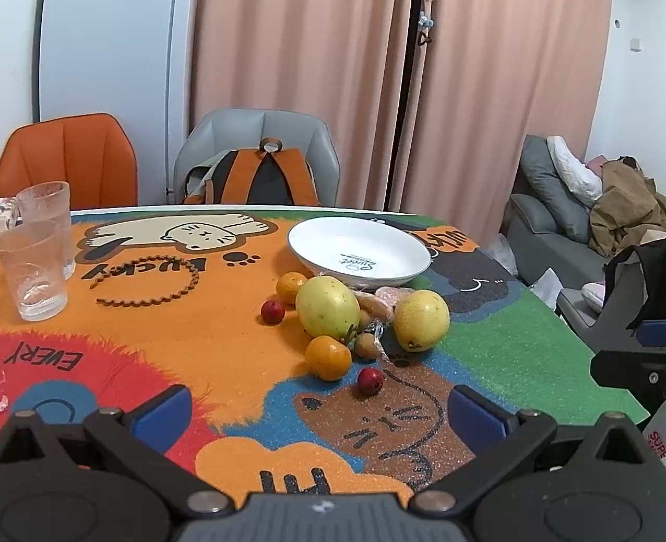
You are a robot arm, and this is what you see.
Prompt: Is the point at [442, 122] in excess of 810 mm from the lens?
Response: Yes

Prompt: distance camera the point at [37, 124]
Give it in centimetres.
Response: 91.5 cm

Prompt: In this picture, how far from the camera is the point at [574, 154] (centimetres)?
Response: 224.2 cm

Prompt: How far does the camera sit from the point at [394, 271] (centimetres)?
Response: 56.7 cm

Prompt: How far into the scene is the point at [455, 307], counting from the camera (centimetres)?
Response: 51.4 cm

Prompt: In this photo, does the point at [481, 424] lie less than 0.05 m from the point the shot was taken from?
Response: No

